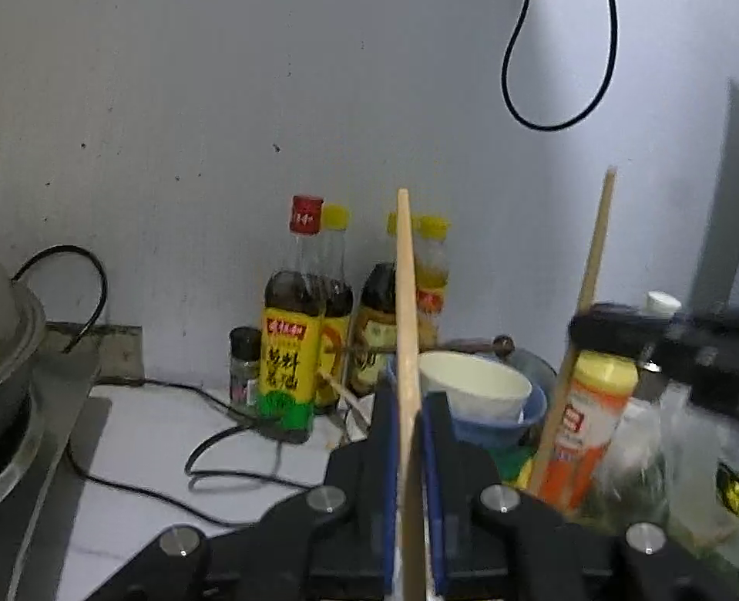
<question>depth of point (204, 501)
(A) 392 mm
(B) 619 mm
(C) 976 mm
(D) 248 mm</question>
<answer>(A) 392 mm</answer>
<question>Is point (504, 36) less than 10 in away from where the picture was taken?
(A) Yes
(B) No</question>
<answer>(B) No</answer>
